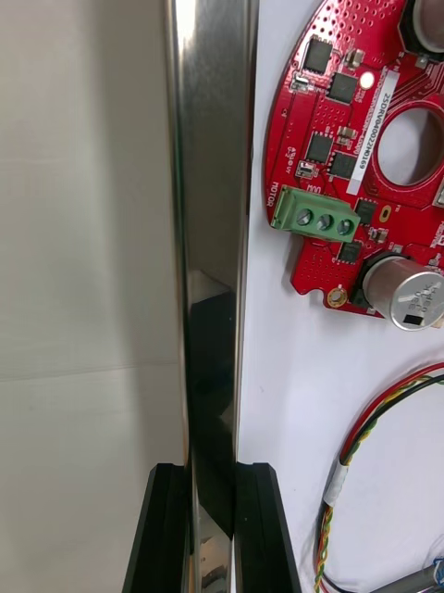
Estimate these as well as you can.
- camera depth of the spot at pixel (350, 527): 223 millimetres
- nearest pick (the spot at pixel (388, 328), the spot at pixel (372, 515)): the spot at pixel (388, 328)
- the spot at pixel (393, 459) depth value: 204 millimetres
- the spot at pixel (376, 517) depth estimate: 226 millimetres
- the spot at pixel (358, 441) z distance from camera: 188 millimetres
